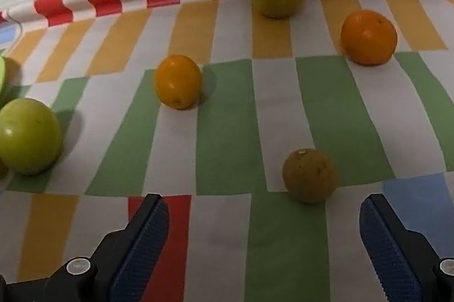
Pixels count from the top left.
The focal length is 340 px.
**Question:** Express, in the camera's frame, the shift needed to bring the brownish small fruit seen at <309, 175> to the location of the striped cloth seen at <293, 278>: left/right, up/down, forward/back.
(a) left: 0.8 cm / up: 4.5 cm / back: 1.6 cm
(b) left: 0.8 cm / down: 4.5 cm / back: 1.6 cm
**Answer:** b

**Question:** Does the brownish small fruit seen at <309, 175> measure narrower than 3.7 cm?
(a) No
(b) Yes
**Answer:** b

